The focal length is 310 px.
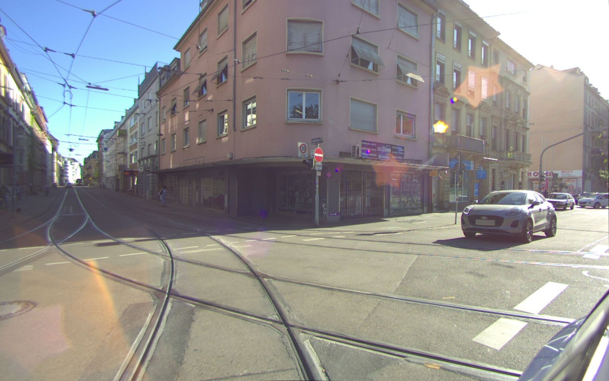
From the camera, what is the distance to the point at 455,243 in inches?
321

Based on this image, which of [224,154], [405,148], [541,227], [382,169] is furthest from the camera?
[224,154]

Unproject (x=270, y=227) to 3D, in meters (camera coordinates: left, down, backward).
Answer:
(1.08, 1.41, -11.32)

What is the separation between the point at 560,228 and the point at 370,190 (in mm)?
8341

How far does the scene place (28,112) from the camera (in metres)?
40.6

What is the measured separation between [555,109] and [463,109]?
42795 millimetres

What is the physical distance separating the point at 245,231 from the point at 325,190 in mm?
5856

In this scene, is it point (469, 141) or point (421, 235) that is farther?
point (469, 141)

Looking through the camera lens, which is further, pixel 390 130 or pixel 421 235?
pixel 390 130

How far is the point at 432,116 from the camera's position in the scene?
20.7 metres

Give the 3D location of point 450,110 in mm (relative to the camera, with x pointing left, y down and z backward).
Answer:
(-10632, -5176, -22305)

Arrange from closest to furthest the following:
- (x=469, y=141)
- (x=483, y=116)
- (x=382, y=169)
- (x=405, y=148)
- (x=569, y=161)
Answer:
(x=405, y=148)
(x=382, y=169)
(x=469, y=141)
(x=483, y=116)
(x=569, y=161)

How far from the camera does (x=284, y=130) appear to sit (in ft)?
48.4

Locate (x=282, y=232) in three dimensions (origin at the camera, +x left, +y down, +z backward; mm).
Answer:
(583, 1426, -10268)

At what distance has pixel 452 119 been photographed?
22481mm

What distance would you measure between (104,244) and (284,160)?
27.5ft

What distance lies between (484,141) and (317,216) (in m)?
16.7

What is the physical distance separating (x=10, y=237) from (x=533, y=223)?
15.1 meters

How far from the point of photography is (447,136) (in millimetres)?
21994

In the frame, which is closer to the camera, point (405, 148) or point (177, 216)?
point (177, 216)

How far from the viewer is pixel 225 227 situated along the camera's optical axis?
11.5 metres

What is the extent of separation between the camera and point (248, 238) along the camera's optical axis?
8957 mm

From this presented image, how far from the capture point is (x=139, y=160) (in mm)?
42830
